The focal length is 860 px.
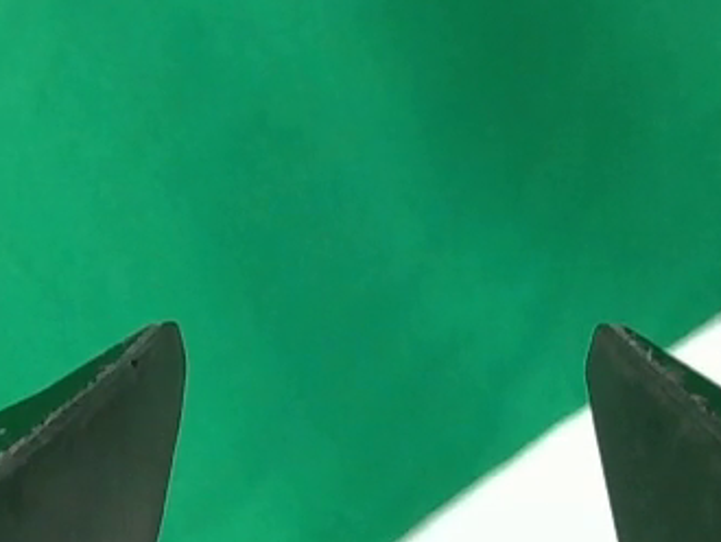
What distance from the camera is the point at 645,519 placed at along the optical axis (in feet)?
0.368

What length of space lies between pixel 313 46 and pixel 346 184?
43mm

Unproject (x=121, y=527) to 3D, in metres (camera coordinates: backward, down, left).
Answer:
(-0.114, 0.034, 0.032)

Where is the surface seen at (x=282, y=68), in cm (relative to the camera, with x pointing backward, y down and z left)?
(-26.9, -6.3, 2.4)

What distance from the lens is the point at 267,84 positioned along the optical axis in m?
0.272

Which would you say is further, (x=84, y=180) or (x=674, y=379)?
(x=84, y=180)

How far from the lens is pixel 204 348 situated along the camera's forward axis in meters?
0.299

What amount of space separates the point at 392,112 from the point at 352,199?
30 millimetres

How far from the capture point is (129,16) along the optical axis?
28.1 centimetres

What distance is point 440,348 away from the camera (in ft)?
0.894

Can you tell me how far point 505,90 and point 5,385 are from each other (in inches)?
8.57

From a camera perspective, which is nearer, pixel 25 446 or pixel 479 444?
pixel 25 446

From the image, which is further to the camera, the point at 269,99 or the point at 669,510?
the point at 269,99

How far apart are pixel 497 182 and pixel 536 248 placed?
2.3 cm

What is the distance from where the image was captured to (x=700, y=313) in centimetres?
25.0

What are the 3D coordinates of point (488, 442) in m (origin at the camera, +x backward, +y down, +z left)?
(-0.274, 0.056, -0.042)

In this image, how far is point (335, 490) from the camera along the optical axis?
0.966 feet

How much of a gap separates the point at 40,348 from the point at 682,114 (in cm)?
23.7

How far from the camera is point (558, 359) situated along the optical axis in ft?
0.861

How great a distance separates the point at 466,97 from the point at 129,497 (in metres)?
0.173

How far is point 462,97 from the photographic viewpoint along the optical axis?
255 mm
